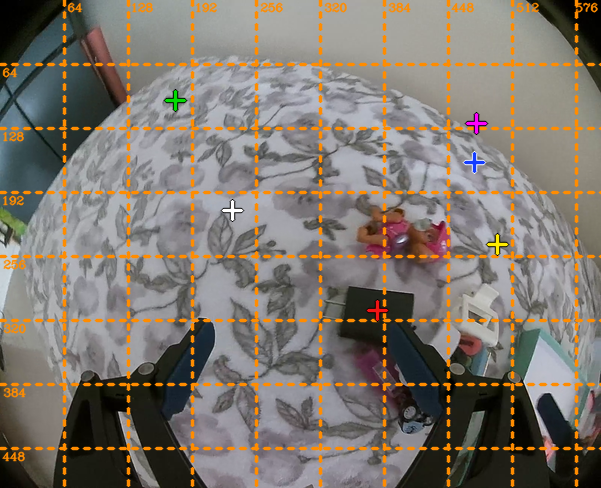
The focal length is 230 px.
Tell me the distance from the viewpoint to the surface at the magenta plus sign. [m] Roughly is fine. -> 0.26 m from the camera.
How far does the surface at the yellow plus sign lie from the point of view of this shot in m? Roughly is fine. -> Roughly 0.19 m.
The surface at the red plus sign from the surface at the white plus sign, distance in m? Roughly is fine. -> Around 0.16 m.
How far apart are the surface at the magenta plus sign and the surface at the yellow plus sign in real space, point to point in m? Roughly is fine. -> Best guess: 0.25 m.
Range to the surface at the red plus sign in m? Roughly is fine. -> Approximately 0.15 m.
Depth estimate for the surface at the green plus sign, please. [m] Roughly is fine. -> Looks like 0.31 m.
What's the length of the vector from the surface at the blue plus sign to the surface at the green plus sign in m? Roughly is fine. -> Roughly 0.52 m in a straight line.
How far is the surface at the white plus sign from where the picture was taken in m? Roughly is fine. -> The camera is 0.22 m from the surface at the white plus sign.
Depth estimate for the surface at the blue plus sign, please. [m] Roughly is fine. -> About 0.24 m.
